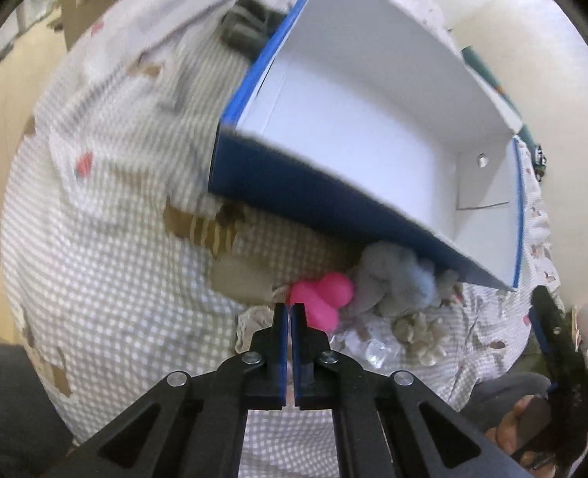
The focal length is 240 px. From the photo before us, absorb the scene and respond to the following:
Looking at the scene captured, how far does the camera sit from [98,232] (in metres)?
0.138

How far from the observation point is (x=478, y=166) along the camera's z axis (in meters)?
0.298

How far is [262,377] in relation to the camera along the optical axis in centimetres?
6.9

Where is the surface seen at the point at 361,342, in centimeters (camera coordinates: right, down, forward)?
(6.1, 9.1, 19.5)

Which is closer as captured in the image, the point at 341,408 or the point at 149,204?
the point at 341,408

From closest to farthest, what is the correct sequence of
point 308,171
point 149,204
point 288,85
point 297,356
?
point 297,356
point 308,171
point 149,204
point 288,85

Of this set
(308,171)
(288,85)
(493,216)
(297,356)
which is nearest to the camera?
(297,356)

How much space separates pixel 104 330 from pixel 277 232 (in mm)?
155

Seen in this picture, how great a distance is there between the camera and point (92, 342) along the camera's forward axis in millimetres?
106

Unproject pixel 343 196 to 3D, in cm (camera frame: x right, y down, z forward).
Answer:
(2.5, -2.2, 12.2)

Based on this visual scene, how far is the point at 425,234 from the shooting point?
0.134 meters

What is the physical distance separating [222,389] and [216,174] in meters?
0.119

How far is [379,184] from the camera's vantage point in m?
0.260

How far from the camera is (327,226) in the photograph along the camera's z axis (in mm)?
193

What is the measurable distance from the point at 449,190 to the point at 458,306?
0.177 metres

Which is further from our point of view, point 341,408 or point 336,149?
point 336,149

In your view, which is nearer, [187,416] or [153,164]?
[187,416]

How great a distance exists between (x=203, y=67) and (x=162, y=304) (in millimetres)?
254

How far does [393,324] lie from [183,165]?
0.251 meters

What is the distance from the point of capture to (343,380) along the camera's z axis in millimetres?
64

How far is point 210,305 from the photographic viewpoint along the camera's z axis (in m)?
0.158

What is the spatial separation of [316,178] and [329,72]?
0.750 feet

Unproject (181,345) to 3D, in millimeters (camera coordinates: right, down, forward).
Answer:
(-72, 68, 131)
